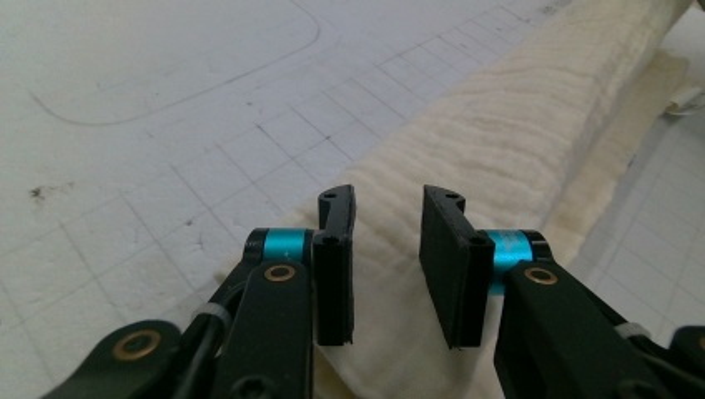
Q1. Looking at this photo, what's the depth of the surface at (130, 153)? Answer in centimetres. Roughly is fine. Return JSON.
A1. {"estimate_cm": 14}

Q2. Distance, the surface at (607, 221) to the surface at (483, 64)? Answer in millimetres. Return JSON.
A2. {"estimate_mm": 115}

